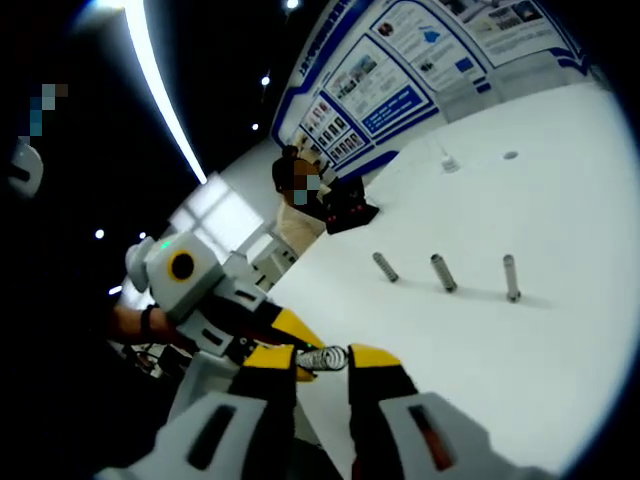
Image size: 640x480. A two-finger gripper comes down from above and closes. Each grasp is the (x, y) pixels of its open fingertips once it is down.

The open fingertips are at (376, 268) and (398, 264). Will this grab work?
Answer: Yes

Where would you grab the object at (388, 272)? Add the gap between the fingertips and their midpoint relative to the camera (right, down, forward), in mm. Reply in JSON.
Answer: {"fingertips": [[372, 276], [400, 258]], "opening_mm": 55, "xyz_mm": [98, 31, 317]}

